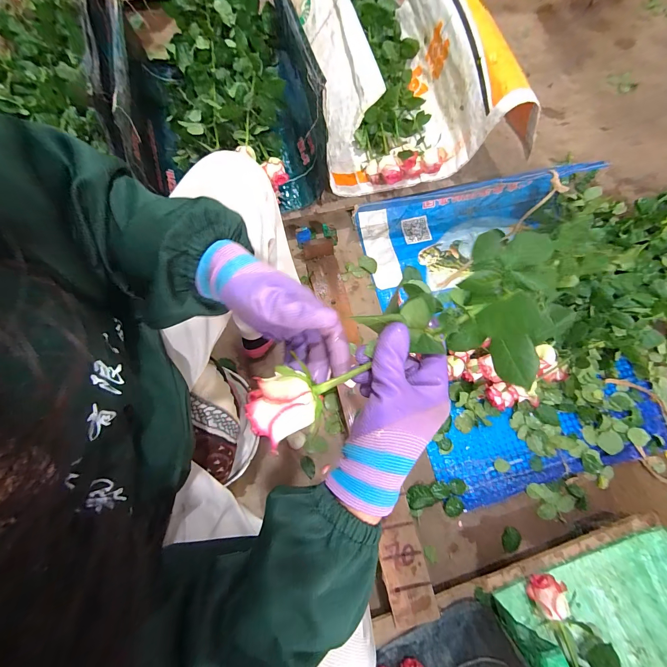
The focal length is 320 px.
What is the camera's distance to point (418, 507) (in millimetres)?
717

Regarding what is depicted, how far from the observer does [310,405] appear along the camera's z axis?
248mm

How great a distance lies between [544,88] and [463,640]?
5.217 ft

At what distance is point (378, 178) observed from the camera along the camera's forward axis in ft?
2.737

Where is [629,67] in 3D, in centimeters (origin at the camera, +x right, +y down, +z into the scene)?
(107.7, -96.7, 116.1)

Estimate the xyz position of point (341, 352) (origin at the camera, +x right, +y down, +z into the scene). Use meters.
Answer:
(0.007, 0.017, 0.290)

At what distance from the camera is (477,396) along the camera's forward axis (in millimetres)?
771

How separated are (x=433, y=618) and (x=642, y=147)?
1.443 m

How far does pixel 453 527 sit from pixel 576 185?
1.046 metres

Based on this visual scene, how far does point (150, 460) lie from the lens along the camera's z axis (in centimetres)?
33.9

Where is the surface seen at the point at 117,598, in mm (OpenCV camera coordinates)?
(-167, 205, 247)

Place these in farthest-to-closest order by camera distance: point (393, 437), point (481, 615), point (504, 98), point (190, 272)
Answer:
point (504, 98) > point (481, 615) > point (190, 272) > point (393, 437)

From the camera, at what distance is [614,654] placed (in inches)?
21.02

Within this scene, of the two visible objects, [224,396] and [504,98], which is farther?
[504,98]

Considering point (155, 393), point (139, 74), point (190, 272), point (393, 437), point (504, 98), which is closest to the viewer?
point (393, 437)

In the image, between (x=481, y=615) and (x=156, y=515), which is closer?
(x=156, y=515)

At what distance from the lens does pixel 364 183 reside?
84.9 cm

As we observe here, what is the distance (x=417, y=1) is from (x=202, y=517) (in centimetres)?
133.3

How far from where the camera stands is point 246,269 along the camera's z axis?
0.918 feet

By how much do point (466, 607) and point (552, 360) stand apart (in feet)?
1.699

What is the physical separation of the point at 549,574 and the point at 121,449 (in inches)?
29.50

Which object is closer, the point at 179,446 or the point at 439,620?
the point at 179,446

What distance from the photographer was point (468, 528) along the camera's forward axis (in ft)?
2.384
